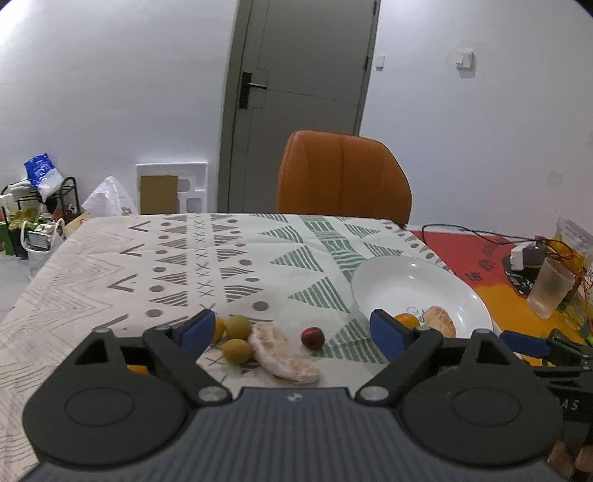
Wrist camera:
Could you check if the small red fruit at pixel 313,336 is closer to the camera than 0.42 meters? Write 1 for yes and 0 for no.
1

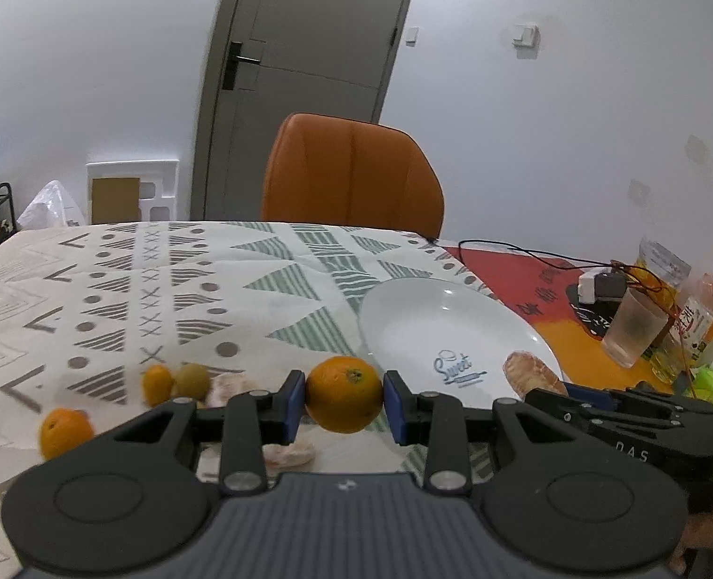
Could you check if the orange chair at pixel 354,174 is closer to the camera than 2 meters? Write 1 for yes and 0 for no.
1

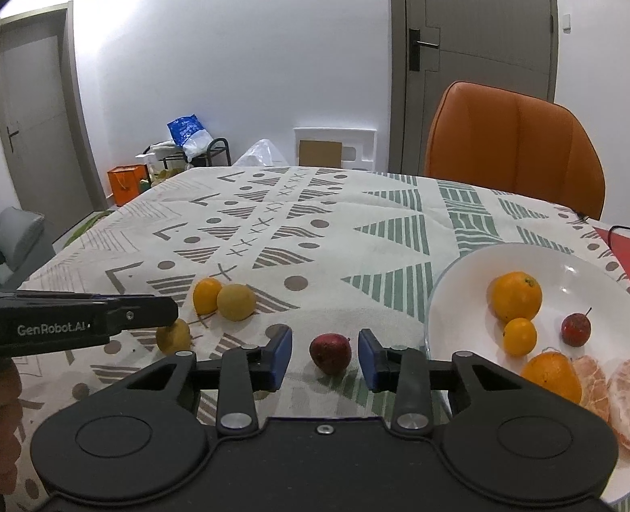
Could you check if the small red fruit at pixel 330,353 is closer to the camera than 0.4 meters? Write 1 for yes and 0 for no.
1

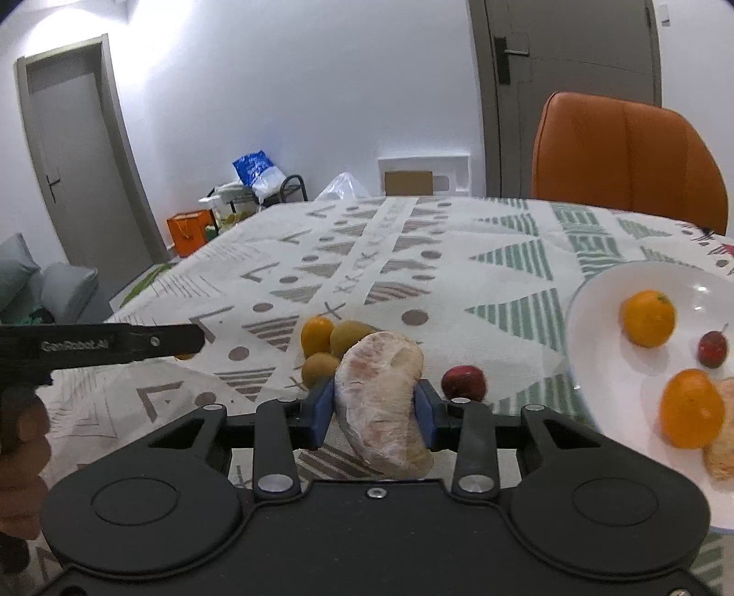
Could you check if the white plate at pixel 597,294 is closer to the camera than 0.3 meters? Write 1 for yes and 0 for no.
1

